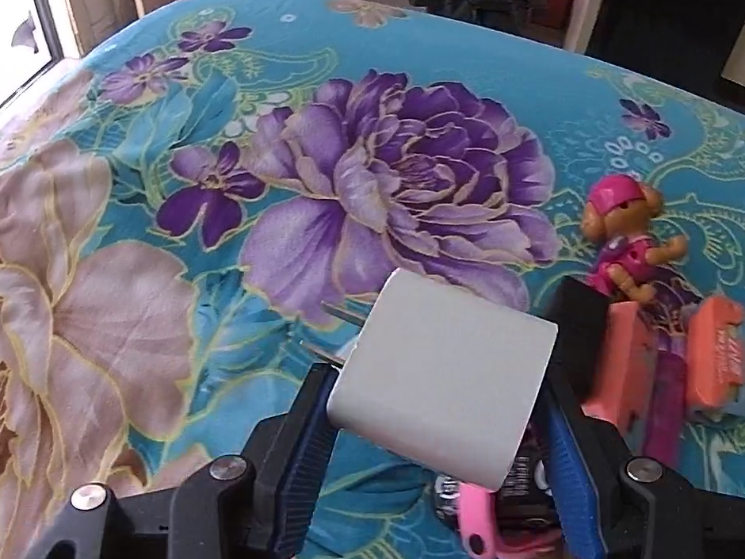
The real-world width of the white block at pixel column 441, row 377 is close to 4 cm.
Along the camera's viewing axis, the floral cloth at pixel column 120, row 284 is 21 cm out.
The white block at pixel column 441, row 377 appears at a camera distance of 10 cm.
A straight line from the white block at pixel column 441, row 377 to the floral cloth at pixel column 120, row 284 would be 20 cm long.
